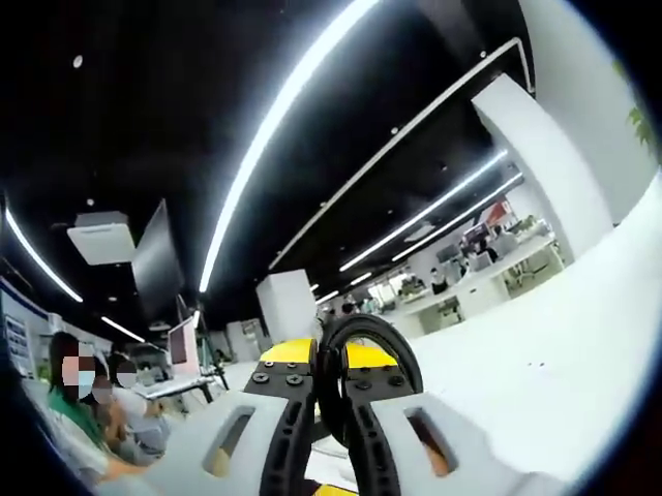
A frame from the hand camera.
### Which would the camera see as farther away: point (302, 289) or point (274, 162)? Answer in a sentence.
It's point (302, 289).

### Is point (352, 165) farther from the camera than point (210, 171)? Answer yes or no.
yes

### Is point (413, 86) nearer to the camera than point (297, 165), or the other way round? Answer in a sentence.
It looks like point (413, 86) is nearer.

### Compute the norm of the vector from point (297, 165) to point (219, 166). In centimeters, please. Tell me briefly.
Close to 96 centimeters.

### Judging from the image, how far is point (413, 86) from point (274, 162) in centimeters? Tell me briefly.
Estimated: 186 centimeters.

